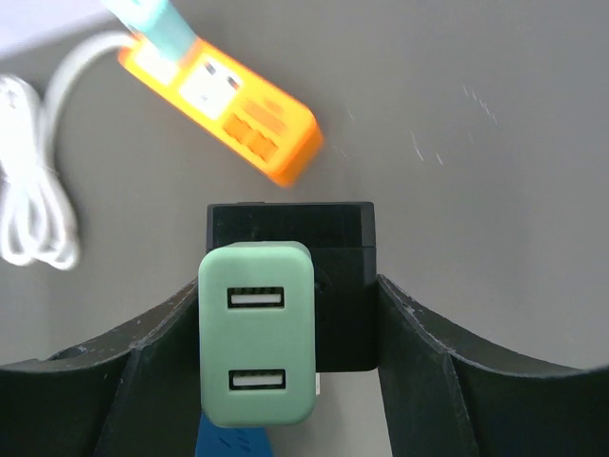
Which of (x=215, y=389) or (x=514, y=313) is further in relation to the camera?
(x=514, y=313)

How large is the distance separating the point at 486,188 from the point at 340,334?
16.4 centimetres

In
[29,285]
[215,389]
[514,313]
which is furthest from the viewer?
[29,285]

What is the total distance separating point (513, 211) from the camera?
0.230m

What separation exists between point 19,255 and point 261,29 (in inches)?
9.72

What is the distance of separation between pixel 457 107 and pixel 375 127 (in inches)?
2.16

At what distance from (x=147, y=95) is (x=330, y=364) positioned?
0.277 meters

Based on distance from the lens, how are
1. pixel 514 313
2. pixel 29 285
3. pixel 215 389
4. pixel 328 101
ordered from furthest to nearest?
pixel 29 285 > pixel 328 101 > pixel 514 313 > pixel 215 389

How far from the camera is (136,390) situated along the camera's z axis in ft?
0.235

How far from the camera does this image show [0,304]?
0.310m

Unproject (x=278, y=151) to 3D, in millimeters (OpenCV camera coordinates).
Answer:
(-17, -51, 238)

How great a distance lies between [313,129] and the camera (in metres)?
0.241

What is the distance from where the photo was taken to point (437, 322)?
0.097 m

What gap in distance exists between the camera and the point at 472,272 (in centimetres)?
23.0

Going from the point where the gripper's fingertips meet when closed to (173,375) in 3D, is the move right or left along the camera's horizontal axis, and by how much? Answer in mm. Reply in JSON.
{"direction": "left", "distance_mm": 29}

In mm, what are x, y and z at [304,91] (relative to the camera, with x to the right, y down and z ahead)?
(0, -103, 274)

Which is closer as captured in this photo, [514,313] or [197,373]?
[197,373]

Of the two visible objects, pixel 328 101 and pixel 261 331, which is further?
pixel 328 101

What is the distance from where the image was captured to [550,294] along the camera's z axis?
8.61 inches

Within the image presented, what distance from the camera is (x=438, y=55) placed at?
25.5 centimetres

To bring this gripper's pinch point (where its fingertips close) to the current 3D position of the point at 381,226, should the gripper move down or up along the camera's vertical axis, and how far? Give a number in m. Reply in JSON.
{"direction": "up", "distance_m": 0.024}

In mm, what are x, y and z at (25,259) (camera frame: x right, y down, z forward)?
(-201, 20, 266)

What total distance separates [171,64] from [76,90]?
118mm

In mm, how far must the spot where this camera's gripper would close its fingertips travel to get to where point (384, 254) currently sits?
111

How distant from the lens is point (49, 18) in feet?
1.039

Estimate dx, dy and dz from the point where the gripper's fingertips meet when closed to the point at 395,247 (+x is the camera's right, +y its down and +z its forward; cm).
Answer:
(6.3, -1.0, 9.5)

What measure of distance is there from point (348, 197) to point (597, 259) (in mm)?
152
